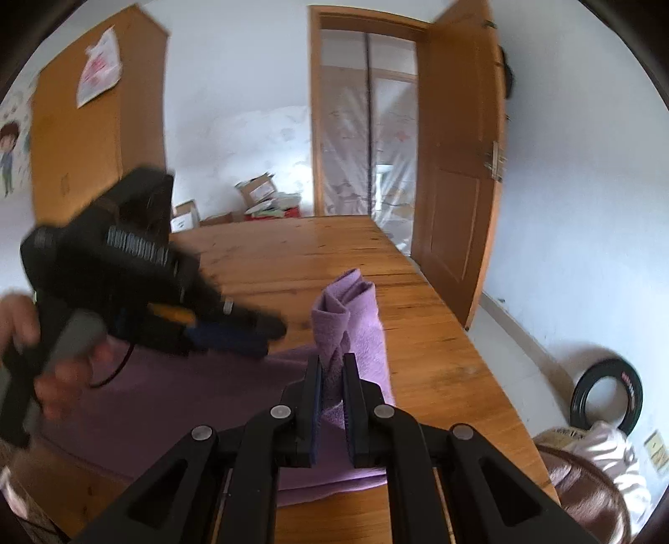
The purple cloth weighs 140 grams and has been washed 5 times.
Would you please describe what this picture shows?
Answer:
A black gripper holds up part of a purple cloth on a wooden table, while a hand holds another black device at the left, in a room with white walls, a cabinet and an open door.
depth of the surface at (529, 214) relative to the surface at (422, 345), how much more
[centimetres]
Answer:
By about 73.7 cm.
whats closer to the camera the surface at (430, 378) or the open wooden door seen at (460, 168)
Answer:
The surface at (430, 378) is the nearer one.
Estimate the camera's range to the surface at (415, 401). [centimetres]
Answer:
About 18.0 cm from the camera.
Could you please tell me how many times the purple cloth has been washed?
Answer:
5 times.
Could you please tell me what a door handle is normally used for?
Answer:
Opening and closing a door.
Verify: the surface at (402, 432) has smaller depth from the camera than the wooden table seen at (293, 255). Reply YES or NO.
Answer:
YES.
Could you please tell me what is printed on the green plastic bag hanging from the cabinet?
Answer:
The bag is white, with red printing.
